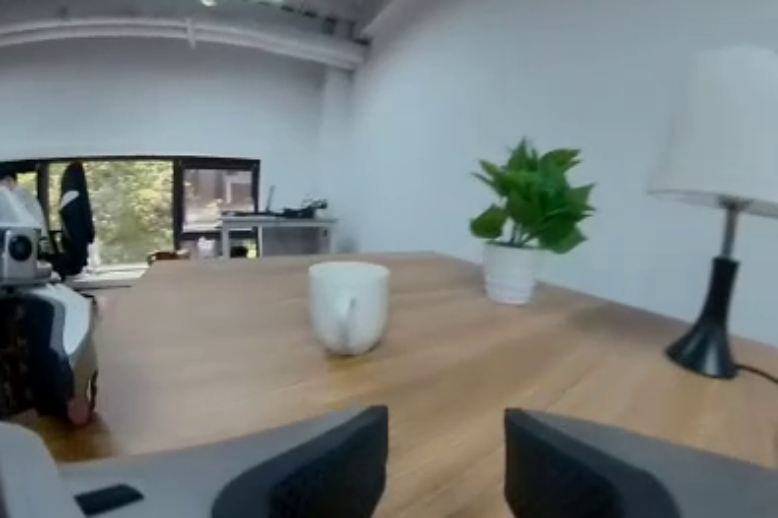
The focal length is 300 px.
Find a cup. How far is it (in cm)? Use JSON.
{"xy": [345, 292], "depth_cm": 25.9}
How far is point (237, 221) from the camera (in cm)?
221.0
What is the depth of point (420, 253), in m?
1.008
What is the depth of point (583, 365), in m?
0.296
